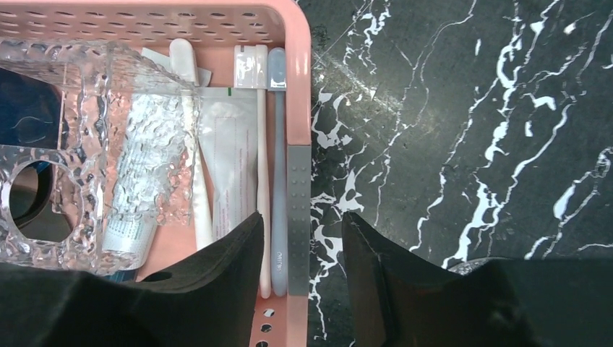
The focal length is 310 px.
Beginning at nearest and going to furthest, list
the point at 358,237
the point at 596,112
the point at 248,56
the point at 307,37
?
the point at 358,237 < the point at 307,37 < the point at 248,56 < the point at 596,112

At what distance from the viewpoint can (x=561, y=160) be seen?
0.226 metres

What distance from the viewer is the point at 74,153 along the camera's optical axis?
0.417 ft

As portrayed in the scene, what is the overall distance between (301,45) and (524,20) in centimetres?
16.9

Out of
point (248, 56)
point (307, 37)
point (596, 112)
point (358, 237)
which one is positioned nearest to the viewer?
point (358, 237)

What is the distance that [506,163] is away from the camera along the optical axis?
0.227 meters

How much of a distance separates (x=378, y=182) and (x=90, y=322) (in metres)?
0.213

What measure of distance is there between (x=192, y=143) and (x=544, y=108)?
246mm

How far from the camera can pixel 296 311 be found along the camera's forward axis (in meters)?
0.166

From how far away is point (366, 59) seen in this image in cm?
21.4

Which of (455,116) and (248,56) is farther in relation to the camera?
(455,116)

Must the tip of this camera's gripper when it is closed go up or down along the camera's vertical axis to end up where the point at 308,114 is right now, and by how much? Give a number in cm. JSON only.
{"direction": "up", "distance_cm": 4.6}

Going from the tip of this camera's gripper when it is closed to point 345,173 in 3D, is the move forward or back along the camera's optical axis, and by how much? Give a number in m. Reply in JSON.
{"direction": "forward", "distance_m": 0.084}

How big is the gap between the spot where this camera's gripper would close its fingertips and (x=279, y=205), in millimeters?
84

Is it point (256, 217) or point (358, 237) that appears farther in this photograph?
point (256, 217)

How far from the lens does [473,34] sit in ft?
0.684

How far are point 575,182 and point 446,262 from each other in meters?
0.110

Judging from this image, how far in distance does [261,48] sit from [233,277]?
0.151 m

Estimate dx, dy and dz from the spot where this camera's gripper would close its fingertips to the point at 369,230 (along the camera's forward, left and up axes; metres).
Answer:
(-0.036, -0.030, -0.002)

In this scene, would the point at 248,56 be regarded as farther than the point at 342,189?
No

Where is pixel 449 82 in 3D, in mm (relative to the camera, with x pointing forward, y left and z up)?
(216, -99, 66)

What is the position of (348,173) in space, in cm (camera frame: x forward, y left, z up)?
(23.3, -3.1, 0.3)

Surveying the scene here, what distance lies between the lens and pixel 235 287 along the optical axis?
9.1cm

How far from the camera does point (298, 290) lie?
0.163 metres

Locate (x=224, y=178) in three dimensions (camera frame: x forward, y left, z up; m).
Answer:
(0.213, 0.056, -0.001)

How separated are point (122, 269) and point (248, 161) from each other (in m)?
0.120

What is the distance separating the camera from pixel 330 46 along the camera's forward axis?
0.213 meters
